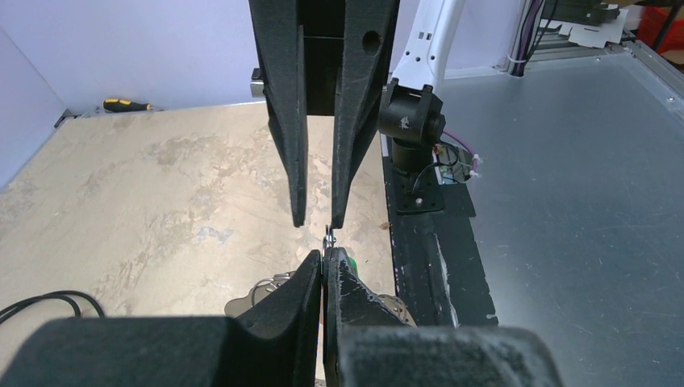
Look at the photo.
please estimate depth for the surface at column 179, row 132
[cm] Maybe 70.9 cm.
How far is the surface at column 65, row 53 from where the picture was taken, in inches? Estimated at 28.9 in.
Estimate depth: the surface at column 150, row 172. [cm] It's roughly 63.5 cm from the lens.
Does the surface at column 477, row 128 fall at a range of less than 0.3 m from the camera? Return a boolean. False
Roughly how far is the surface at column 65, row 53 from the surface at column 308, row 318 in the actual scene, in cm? I'd say 94.3 cm.
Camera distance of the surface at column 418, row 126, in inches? Somewhere near 17.5 in.
